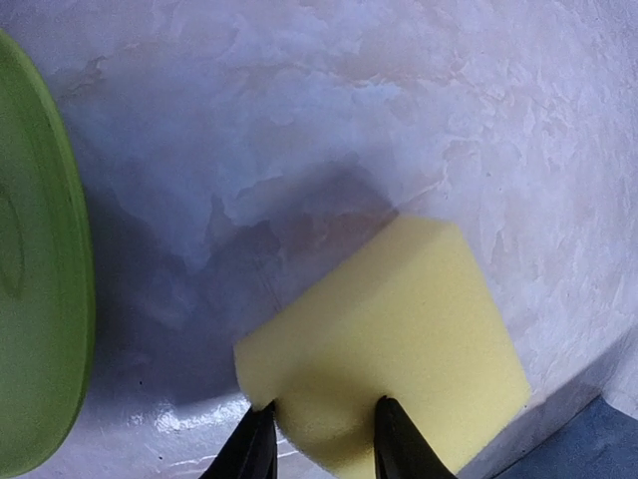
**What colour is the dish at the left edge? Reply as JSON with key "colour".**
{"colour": "green"}

**farther from camera: the point at column 140, row 154 or the point at column 424, row 144?**
point at column 424, row 144

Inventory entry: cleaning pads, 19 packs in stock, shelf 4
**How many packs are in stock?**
19 packs

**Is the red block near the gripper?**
The block near the gripper is yellow, not red.

**depth from camera for the sponge near column 399, row 329
Answer in millimetres.**
86

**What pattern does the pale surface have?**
mottled, marble-like

**Between the point at column 192, row 325 and the point at column 478, row 138, what's closest to the camera?**
point at column 192, row 325

**What's the distance to the point at column 96, row 65 from the camera position? Answer in millimetres.**
79

